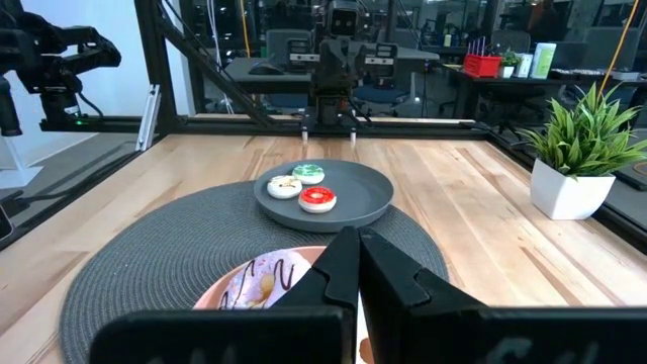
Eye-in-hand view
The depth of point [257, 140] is 71 cm.
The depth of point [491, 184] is 54 cm.
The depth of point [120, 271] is 33 cm.
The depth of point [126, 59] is 289 cm.
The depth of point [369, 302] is 8 cm.
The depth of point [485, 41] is 239 cm.
